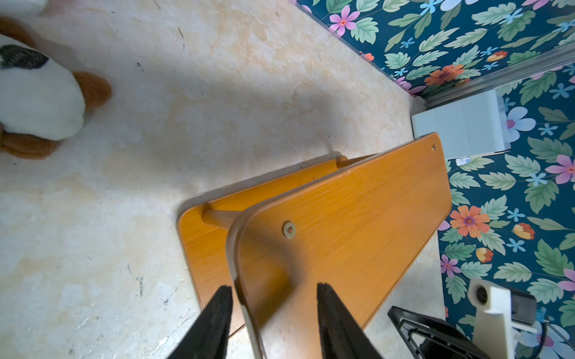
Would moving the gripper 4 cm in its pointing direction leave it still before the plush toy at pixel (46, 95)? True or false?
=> True
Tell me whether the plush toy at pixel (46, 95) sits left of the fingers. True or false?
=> True
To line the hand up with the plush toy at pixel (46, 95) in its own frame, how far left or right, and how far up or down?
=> 15.8 cm left, 7.5 cm up
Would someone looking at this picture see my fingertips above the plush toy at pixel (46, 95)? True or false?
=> False
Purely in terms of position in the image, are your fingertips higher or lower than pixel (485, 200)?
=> Lower
